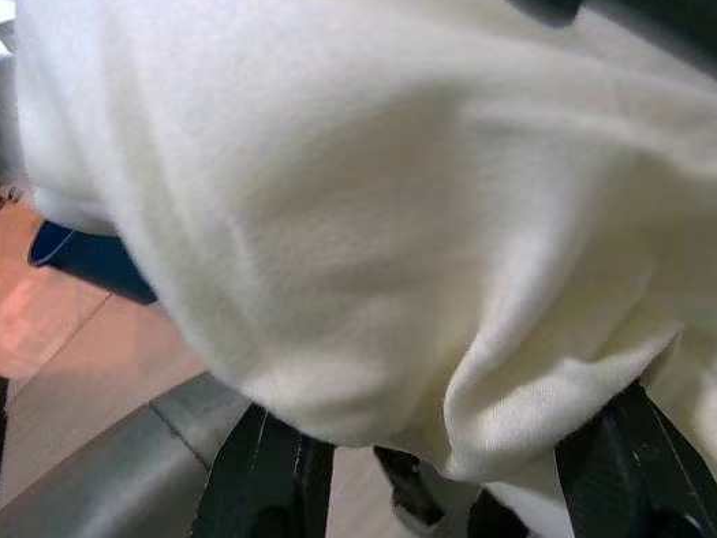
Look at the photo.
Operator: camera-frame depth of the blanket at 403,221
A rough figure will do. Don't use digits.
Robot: Sixty-one millimetres.
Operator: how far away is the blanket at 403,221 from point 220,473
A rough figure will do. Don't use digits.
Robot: Thirty-nine millimetres.
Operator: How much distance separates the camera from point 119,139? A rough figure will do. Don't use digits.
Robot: Seventy millimetres.
